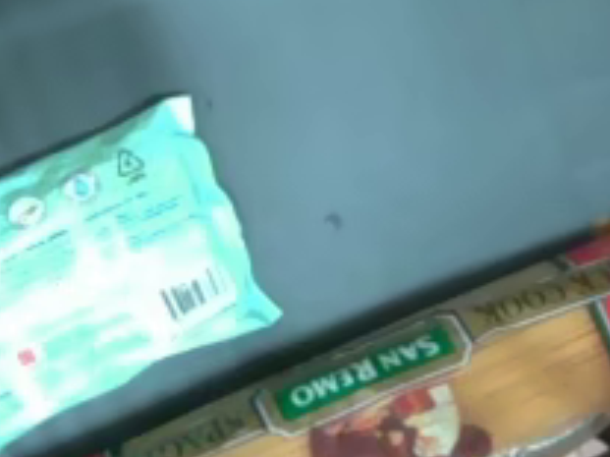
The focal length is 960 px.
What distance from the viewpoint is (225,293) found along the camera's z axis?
1.108 ft

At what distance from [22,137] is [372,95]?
12.6cm

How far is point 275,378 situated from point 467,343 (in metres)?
0.069

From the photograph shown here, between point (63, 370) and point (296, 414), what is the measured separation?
7.8cm

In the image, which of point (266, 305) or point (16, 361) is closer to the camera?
point (16, 361)

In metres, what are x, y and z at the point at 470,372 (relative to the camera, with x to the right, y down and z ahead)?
(0.058, 0.051, 0.331)

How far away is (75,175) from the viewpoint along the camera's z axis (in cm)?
32.8

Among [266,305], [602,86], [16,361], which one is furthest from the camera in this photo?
[602,86]

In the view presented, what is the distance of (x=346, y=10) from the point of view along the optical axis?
0.361m

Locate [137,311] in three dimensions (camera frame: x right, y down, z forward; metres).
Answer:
(-0.056, 0.028, 0.326)

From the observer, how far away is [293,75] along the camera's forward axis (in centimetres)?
35.7

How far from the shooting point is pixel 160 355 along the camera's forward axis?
329mm

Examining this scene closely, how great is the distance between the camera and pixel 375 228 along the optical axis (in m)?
0.366

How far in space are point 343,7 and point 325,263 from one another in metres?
0.095

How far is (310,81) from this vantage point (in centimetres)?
35.9

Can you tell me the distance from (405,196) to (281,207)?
0.048 metres

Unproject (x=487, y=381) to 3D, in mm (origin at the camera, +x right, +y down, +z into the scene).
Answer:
(64, 54, 330)

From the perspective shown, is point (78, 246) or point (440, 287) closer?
point (78, 246)

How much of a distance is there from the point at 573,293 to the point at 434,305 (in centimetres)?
5.5

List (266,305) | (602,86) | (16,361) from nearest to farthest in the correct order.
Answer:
(16,361), (266,305), (602,86)

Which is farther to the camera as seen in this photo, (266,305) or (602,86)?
(602,86)

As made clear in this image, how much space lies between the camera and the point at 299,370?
0.339m

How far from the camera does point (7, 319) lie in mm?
315
